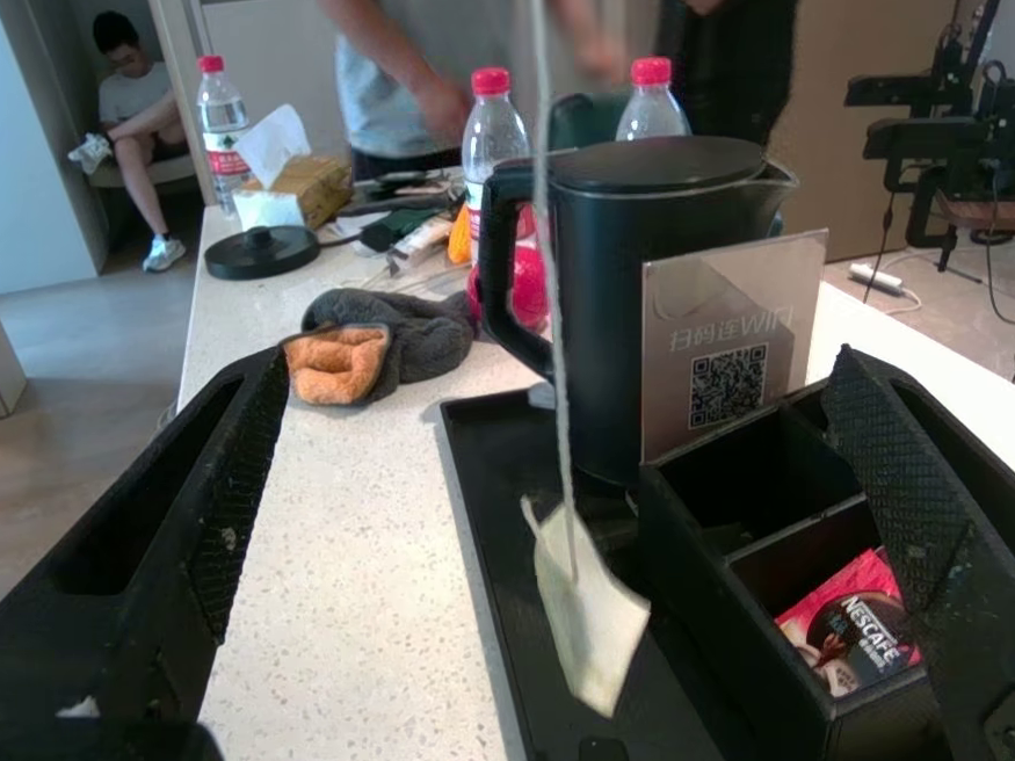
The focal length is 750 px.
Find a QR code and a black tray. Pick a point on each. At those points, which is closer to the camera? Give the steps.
QR code: at (729, 374), depth ≈ 41.2 cm
Black tray: at (682, 733), depth ≈ 32.6 cm
Depths: 32.6 < 41.2
Closer: black tray
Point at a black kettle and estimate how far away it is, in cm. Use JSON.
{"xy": [657, 197], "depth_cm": 37.8}
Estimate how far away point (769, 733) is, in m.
0.299
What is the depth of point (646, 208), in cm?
38.1
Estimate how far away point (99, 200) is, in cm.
364.1
